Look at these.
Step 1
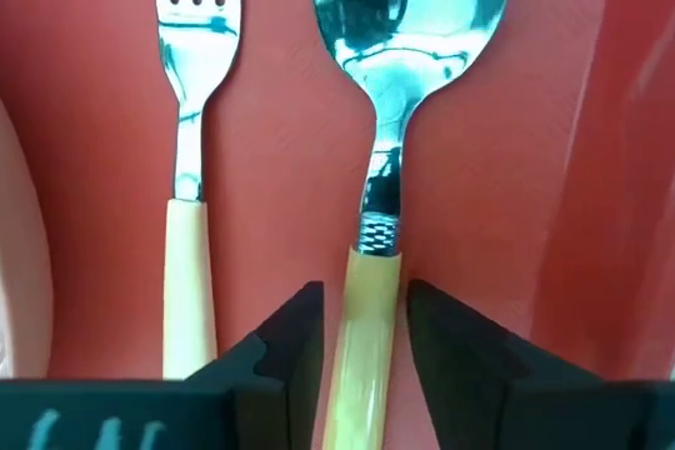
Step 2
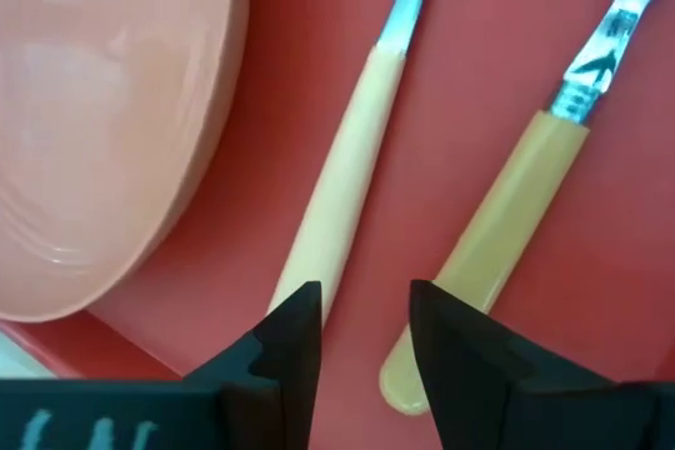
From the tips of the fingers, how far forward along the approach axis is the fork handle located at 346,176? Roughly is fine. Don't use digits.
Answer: two centimetres
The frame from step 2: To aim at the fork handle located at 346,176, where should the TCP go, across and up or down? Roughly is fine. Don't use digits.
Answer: left zero centimetres, up three centimetres
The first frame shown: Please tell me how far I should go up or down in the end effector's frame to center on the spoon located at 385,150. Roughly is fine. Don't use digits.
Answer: up four centimetres
